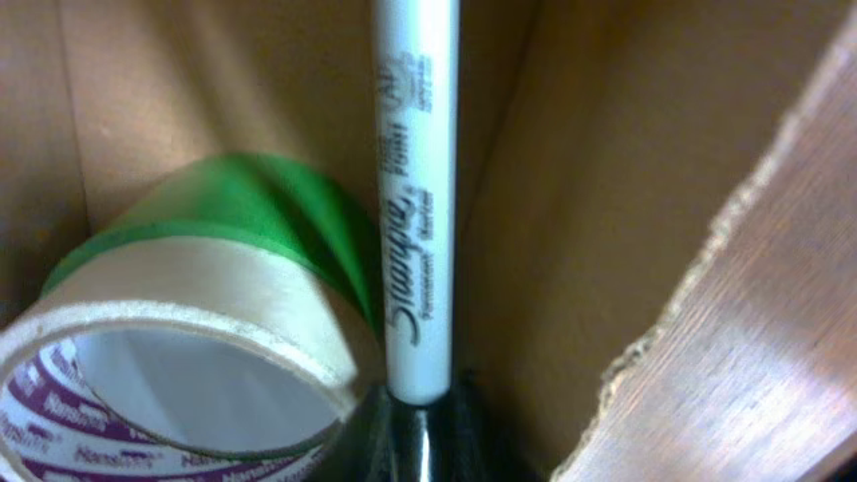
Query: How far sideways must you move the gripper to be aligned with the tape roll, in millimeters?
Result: 44 mm to the left
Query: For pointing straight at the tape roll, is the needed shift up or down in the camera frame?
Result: up
